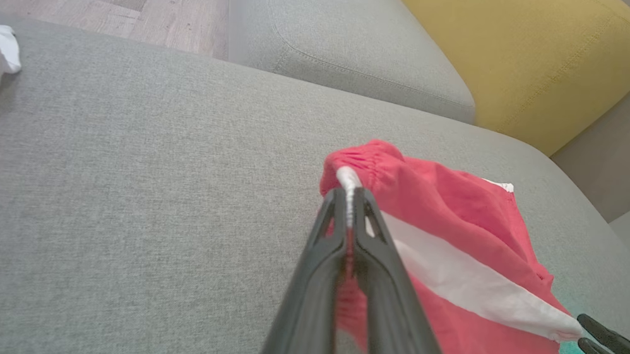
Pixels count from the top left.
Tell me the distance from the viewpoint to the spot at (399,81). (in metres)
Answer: 0.635 m
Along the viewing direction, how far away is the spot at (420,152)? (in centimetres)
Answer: 37.7 cm
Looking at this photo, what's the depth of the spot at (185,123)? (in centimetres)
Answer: 27.2 cm
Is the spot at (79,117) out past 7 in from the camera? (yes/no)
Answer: Yes
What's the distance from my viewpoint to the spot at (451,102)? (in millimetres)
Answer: 703 mm
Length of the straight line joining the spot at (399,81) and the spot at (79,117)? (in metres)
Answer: 0.552 m
